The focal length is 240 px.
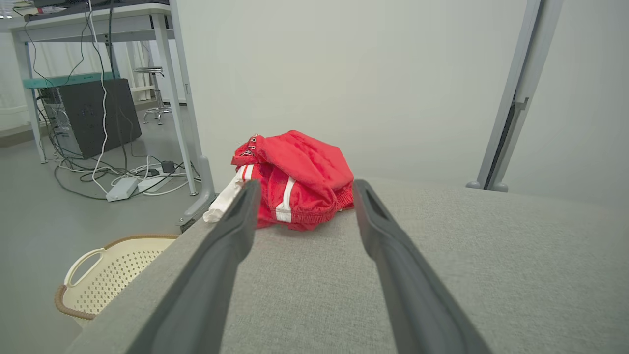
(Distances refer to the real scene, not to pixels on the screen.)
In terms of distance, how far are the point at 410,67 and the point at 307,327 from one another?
2.225 ft

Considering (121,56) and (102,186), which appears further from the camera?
(121,56)

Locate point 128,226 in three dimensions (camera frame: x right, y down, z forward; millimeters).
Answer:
(-717, 213, 925)

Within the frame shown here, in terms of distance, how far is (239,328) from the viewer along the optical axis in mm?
221

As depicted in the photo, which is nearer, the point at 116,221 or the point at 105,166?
the point at 116,221

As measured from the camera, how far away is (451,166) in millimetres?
742

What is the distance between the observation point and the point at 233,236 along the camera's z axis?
0.076 m

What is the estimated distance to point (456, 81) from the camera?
64.9 cm

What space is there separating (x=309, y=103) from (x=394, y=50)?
0.284 meters

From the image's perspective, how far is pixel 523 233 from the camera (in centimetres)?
31.8

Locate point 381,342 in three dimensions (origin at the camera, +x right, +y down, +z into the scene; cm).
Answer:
(6.0, 14.7, 20.6)

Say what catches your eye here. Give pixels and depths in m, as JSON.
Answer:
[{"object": "dark computer tower", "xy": [93, 115], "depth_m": 1.425}, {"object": "white power strip", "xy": [122, 189], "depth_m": 1.131}]

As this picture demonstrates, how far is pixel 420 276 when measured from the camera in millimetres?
62

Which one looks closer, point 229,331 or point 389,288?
point 389,288

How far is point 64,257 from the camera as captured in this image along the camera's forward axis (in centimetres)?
76.9

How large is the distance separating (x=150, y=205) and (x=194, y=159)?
0.896ft

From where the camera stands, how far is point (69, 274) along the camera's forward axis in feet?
1.739

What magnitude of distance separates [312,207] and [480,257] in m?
0.209
